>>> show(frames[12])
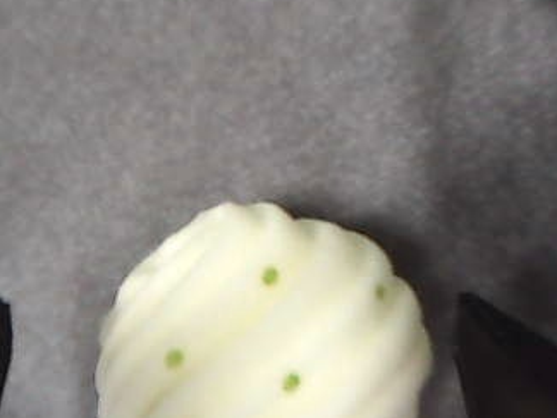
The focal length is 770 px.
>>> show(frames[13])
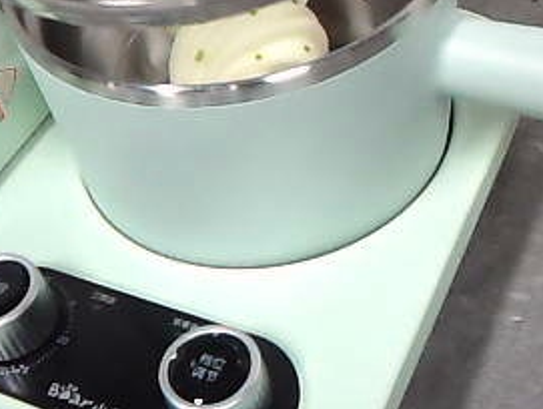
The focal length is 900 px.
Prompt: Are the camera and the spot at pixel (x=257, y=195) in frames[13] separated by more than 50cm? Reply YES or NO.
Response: NO

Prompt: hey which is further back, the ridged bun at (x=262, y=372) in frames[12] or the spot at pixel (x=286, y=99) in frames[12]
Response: The spot at pixel (x=286, y=99) in frames[12]

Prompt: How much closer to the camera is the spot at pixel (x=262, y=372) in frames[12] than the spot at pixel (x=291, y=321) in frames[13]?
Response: 18.9cm

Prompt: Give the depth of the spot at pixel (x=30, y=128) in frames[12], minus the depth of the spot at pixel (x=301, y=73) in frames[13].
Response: -10.5cm

